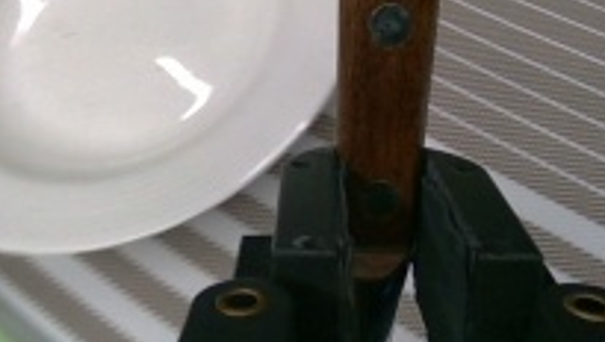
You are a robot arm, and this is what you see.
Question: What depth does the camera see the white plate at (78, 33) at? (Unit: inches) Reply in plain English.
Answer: The z-distance from the camera to the white plate at (78, 33) is 11 in.

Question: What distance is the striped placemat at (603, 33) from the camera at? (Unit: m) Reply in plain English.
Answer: The striped placemat at (603, 33) is at a depth of 0.26 m.

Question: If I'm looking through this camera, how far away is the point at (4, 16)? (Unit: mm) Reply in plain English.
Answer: The point at (4, 16) has a depth from the camera of 294 mm.

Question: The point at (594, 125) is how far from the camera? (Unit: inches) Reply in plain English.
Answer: The point at (594, 125) has a depth from the camera of 10 in.

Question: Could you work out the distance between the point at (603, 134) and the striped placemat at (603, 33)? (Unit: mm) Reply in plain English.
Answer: The estimated distance from the striped placemat at (603, 33) to the point at (603, 134) is 47 mm.

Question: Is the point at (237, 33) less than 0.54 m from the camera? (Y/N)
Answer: Y

